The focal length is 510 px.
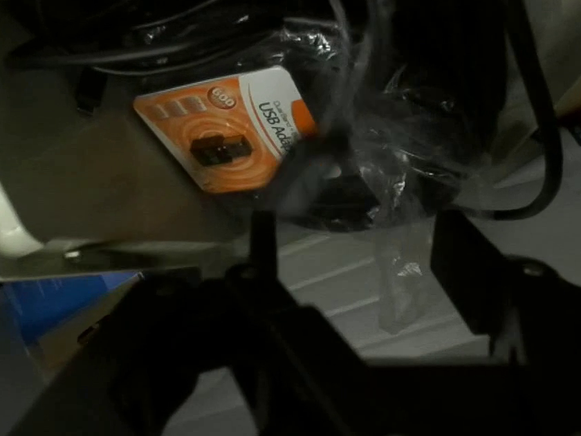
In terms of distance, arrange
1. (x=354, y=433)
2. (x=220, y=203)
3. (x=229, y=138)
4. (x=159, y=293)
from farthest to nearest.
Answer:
1. (x=220, y=203)
2. (x=229, y=138)
3. (x=159, y=293)
4. (x=354, y=433)

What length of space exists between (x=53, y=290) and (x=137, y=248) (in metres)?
0.166

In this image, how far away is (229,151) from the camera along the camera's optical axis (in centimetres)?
27.1

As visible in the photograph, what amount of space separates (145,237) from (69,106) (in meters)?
0.065

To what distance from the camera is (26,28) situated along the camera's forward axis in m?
0.198

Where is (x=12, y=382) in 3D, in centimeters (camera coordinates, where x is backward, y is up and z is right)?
(-40.7, -13.5, -22.8)

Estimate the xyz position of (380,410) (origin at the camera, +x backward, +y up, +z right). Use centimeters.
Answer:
(-7.4, -2.8, 1.3)

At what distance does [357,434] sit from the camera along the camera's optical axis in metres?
0.070

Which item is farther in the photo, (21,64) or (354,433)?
(21,64)

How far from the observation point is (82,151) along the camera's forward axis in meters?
0.208

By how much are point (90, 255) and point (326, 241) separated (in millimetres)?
196

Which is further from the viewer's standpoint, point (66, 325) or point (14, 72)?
point (66, 325)

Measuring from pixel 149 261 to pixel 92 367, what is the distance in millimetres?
152

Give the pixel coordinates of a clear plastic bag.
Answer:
[402,146]

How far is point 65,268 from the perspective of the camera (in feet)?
0.605

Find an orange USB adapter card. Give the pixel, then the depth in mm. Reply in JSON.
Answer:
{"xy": [223, 126], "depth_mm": 256}

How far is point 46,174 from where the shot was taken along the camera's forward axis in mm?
181

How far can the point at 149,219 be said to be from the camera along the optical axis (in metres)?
0.239

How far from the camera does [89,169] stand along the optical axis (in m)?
0.208
